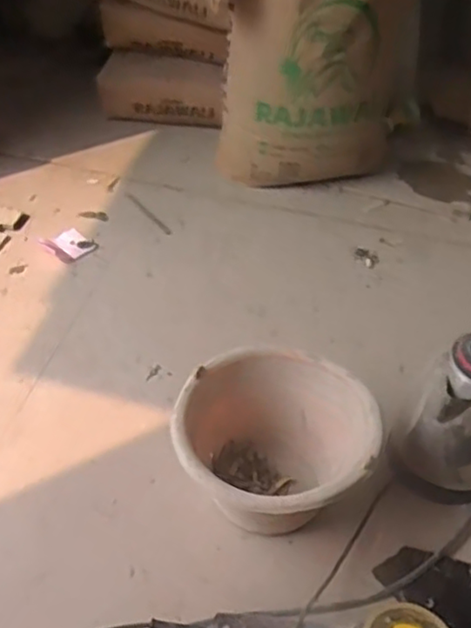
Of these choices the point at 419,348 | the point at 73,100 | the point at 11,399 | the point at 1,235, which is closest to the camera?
the point at 11,399

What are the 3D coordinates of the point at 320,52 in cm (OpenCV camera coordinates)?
(14.5, -45.2, 122.5)

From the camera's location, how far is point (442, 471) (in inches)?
35.53

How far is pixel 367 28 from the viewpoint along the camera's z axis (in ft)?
3.930

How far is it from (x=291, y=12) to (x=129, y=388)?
69.1cm

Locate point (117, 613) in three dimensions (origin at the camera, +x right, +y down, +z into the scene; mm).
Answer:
(-148, 377, 798)

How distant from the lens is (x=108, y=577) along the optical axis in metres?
0.825

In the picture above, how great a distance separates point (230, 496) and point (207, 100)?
1.049 metres

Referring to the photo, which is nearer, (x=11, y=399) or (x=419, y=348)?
(x=11, y=399)

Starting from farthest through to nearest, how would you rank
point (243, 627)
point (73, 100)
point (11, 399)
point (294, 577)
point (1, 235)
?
point (73, 100) > point (1, 235) > point (11, 399) > point (294, 577) > point (243, 627)

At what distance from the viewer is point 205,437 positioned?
0.925 metres

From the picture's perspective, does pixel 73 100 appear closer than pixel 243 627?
No

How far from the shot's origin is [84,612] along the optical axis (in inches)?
31.13

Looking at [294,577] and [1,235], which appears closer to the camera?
[294,577]

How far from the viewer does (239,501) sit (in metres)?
0.754

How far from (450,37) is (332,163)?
70.0 centimetres

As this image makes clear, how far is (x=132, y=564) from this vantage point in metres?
0.839

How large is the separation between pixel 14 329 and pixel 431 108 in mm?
1125

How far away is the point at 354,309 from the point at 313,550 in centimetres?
48.1

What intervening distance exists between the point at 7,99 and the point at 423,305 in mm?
999

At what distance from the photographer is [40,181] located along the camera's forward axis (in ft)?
4.697

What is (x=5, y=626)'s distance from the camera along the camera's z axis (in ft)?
2.519

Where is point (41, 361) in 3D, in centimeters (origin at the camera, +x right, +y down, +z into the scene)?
(-32.0, 7.9, 107.2)
